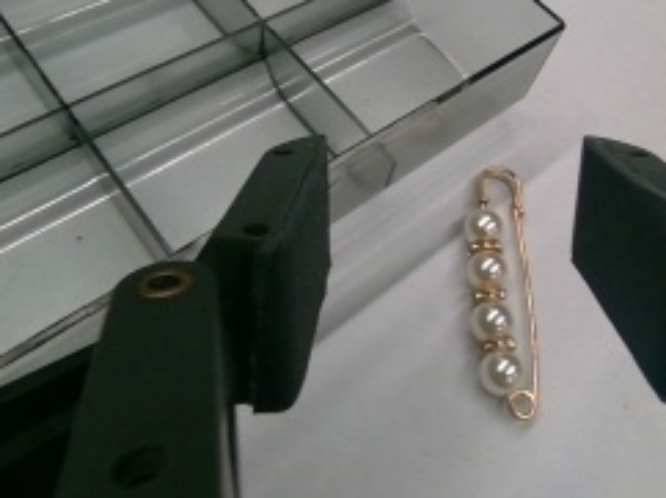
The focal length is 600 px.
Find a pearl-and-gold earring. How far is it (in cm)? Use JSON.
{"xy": [505, 375], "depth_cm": 15.3}
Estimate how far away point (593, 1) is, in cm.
24.8
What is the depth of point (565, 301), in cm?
17.4
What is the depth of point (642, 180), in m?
0.089
